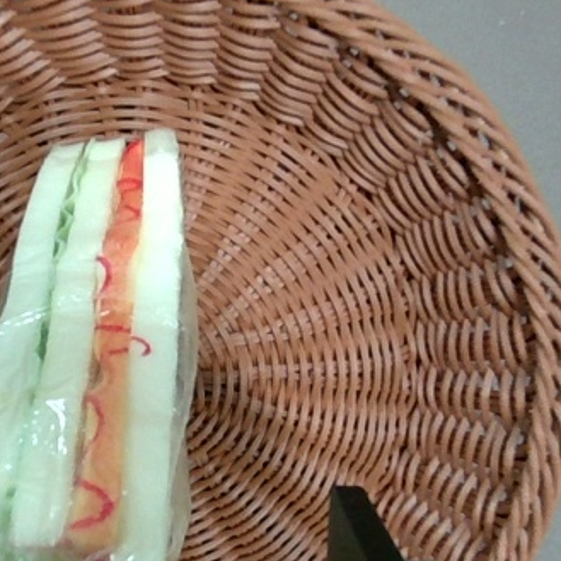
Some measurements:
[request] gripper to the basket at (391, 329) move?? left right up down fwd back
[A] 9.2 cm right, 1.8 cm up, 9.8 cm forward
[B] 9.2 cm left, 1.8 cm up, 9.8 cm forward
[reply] [A] 9.2 cm right, 1.8 cm up, 9.8 cm forward
